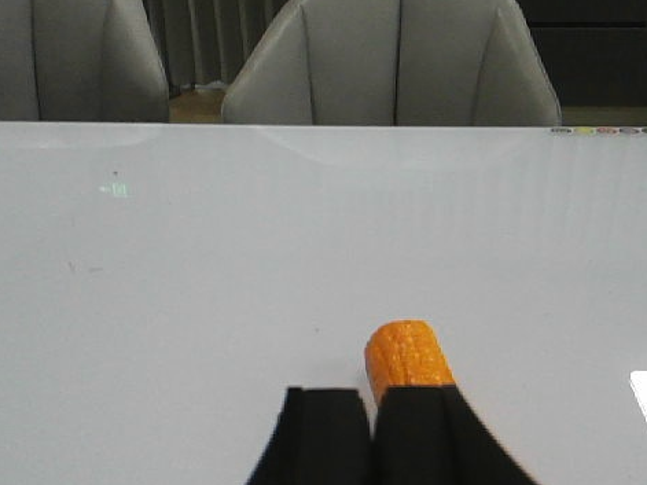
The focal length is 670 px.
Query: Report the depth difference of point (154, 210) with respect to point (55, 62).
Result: -51.5 cm
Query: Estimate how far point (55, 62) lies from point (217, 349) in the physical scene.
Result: 88.5 cm
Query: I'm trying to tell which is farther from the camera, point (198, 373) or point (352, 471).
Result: point (198, 373)
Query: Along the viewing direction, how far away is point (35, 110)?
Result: 118.7 cm
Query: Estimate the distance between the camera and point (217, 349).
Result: 44.4 cm
